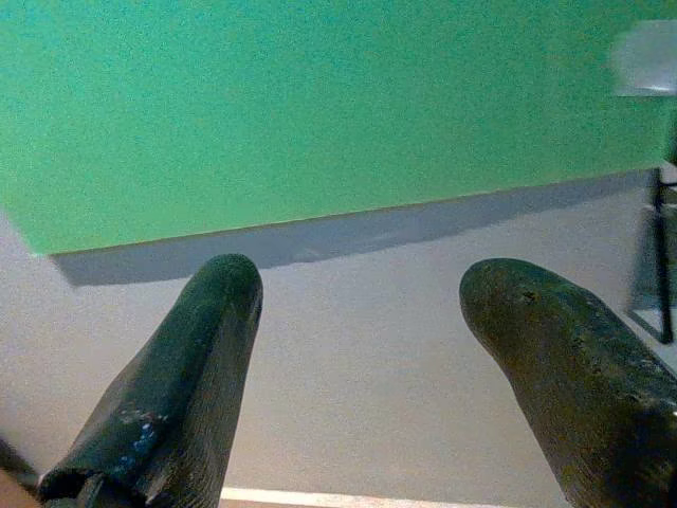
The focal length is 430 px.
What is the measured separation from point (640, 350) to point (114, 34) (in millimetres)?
374

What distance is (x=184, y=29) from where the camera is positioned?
305 mm

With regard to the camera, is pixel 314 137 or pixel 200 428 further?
pixel 314 137

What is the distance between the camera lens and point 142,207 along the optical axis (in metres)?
0.401

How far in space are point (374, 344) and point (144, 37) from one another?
340 mm

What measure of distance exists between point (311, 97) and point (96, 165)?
21.3 cm

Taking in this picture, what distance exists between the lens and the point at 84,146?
0.377m

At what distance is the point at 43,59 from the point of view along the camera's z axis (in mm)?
340

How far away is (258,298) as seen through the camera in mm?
100

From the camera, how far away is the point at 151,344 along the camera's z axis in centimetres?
6.7

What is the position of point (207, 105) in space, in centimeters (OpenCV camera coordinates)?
(-10.2, -11.2, 33.3)

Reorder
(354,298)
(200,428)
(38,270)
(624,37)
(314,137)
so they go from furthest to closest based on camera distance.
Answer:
(38,270), (354,298), (314,137), (624,37), (200,428)

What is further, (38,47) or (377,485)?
(377,485)

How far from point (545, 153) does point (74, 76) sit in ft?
1.205

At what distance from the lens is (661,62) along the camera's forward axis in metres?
0.262

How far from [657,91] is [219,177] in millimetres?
320

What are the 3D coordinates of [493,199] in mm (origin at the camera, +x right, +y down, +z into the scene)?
(121, -39, 335)

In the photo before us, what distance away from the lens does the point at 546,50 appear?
269 millimetres

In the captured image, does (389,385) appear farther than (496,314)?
Yes

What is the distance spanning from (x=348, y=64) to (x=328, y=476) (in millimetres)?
568

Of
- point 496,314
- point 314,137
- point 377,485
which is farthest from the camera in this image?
point 377,485

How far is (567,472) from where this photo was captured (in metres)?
0.071

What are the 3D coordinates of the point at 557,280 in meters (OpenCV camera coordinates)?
(0.041, 0.006, 0.081)
